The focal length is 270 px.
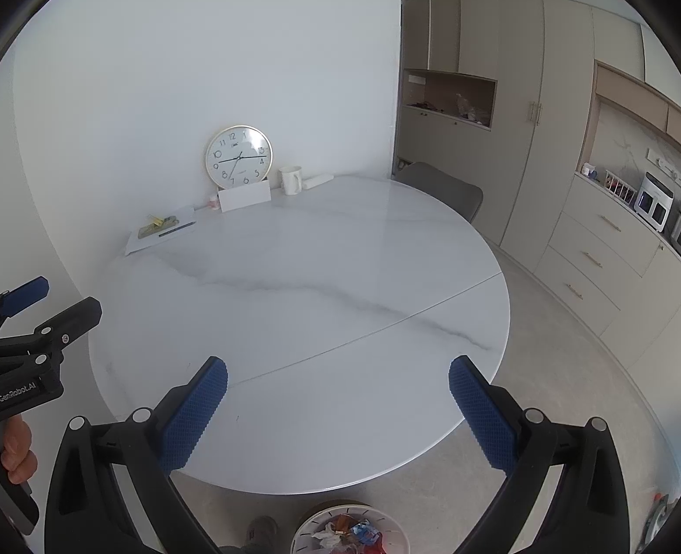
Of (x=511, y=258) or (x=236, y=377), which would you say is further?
(x=511, y=258)

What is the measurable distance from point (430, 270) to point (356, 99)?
817 mm

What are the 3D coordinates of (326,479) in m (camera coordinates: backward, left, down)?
(-0.311, 0.019, 0.292)

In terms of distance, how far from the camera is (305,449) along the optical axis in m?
0.35

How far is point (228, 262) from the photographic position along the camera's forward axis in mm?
680

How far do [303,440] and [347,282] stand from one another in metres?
0.37

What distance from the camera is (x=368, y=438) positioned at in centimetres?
36.2

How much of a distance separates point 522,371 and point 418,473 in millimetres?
823

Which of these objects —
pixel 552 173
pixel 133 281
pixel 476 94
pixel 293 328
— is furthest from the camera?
pixel 476 94

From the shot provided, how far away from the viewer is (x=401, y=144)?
2.68 m

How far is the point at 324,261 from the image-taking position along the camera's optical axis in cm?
68.7

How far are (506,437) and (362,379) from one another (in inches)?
15.83

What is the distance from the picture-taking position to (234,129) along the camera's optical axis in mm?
819

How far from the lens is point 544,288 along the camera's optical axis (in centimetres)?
168.9

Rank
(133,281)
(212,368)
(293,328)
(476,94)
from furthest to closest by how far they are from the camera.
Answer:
(476,94), (133,281), (293,328), (212,368)

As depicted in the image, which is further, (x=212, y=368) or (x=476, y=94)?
(x=476, y=94)

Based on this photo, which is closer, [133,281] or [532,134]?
[133,281]

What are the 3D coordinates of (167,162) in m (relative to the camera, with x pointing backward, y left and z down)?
(-0.774, 0.632, -0.426)

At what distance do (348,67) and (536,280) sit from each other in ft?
6.50

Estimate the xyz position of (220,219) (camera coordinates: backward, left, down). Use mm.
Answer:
(-858, 416, -201)

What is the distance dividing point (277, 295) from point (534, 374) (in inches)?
57.54

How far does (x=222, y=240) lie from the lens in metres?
0.76

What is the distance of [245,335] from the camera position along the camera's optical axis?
506mm
